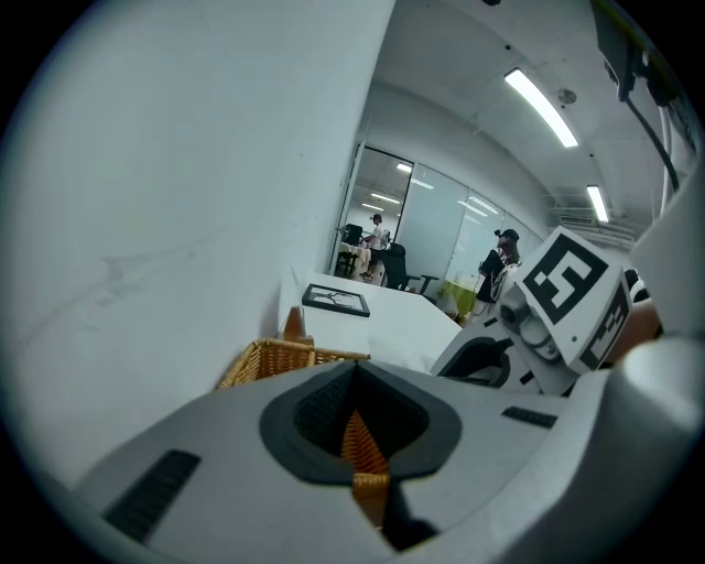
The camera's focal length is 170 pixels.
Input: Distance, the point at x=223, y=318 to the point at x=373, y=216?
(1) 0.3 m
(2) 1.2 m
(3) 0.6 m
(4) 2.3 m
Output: (4) 2.3 m
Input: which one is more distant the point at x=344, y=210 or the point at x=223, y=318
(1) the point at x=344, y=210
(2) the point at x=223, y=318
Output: (1) the point at x=344, y=210
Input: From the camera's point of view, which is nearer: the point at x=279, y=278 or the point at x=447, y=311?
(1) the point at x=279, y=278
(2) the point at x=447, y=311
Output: (1) the point at x=279, y=278
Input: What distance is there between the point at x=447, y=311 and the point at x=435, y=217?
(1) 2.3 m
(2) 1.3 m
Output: (2) 1.3 m
